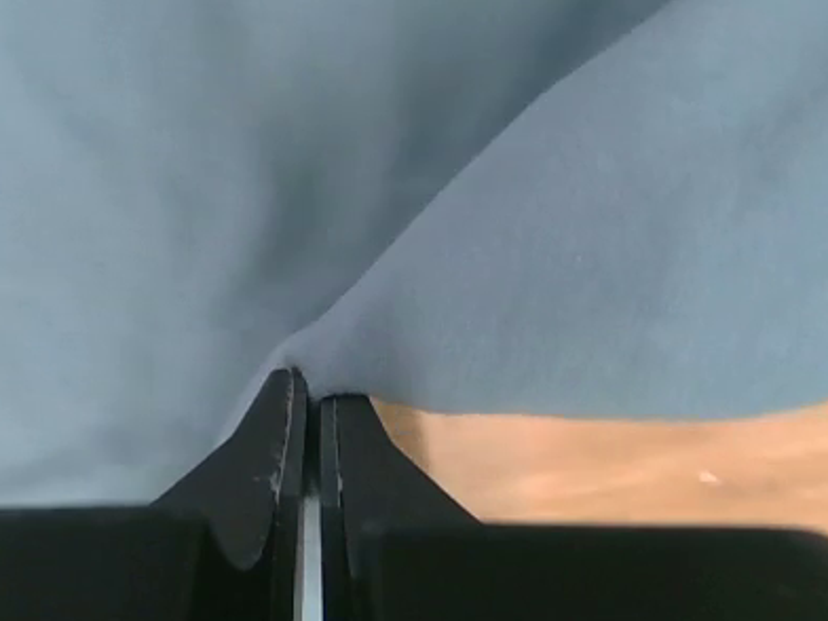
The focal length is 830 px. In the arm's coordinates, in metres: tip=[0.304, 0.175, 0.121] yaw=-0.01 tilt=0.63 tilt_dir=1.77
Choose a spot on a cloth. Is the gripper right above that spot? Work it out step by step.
Cloth: pixel (81, 106)
Spot straight below the gripper: (376, 260)
Offset right in the picture: about -0.091 m
Offset up in the picture: about 0.046 m
Picture right, in the arm's axes = (cos(yaw), sin(yaw)) = (cos(-0.01), sin(-0.01)) = (1.000, -0.010)
Picture up, in the arm's axes = (-sin(yaw), cos(yaw)) = (0.010, 1.000)
Move = offset right * picture right + offset up * picture up = -0.091 * (1.000, -0.010) + 0.046 * (0.010, 1.000) = (-0.091, 0.047) m
Goal = tip + move = (0.304, 0.175) + (-0.091, 0.047) = (0.213, 0.222) m
Distance to move = sqrt((-0.091)^2 + 0.047^2) = 0.102 m
Lined up (within 0.02 m)? 0.102 >= 0.02, so no
